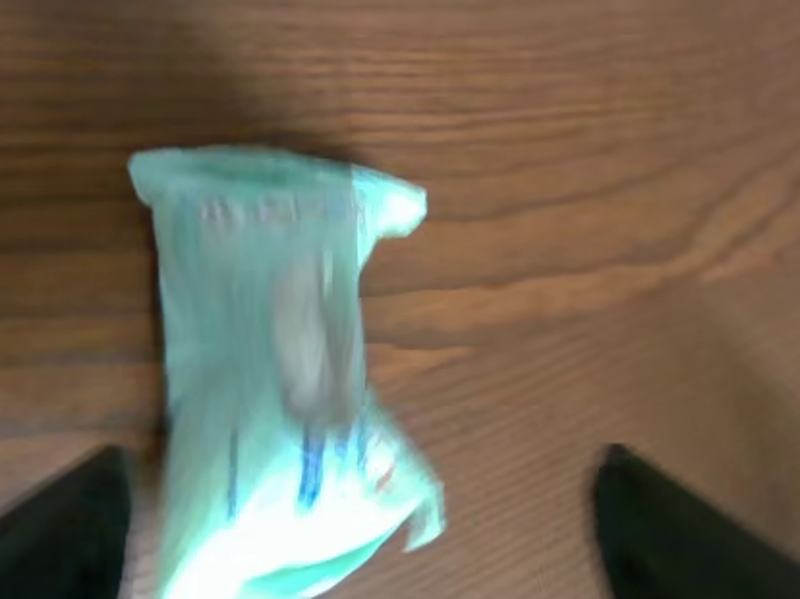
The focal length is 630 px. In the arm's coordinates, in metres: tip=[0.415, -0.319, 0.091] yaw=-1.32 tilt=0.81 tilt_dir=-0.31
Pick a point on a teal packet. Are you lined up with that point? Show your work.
Teal packet: at (298, 478)
Where the gripper would land if it went straight down: (214, 447)
Offset right in the picture ~ 0.018 m
Offset up in the picture ~ -0.007 m
Picture right, in the arm's axes = (cos(yaw), sin(yaw)) = (cos(-1.32), sin(-1.32)) = (0.248, -0.969)
Picture up, in the arm's axes = (-sin(yaw), cos(yaw)) = (0.969, 0.248)
Move = offset right * picture right + offset up * picture up = 0.018 * (0.248, -0.969) + (-0.007) * (0.969, 0.248) = (-0.002, -0.019) m
Target = tip + move = (0.415, -0.319) + (-0.002, -0.019) = (0.413, -0.338) m
Length of the move = sqrt((-0.002)**2 + (-0.019)**2) = 0.019 m
Lined up (within 0.02 m)? 0.019 < 0.02, so yes
